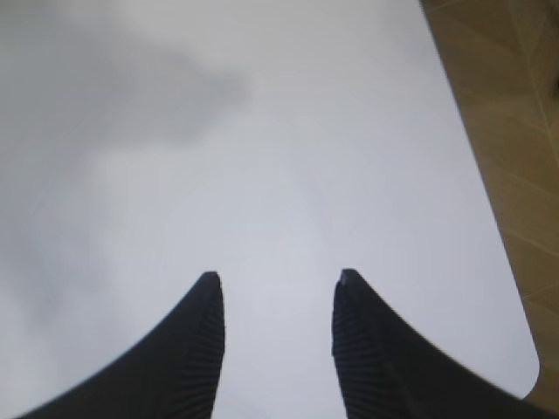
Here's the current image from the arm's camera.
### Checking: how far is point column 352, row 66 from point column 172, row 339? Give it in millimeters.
~264 mm

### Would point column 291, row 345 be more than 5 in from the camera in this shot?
yes

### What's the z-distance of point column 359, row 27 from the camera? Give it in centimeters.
30.6 cm, roughly.

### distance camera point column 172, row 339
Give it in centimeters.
8.3 cm from the camera.

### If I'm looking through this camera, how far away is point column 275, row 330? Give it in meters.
It's 0.315 m away.

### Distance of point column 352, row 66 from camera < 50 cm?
yes

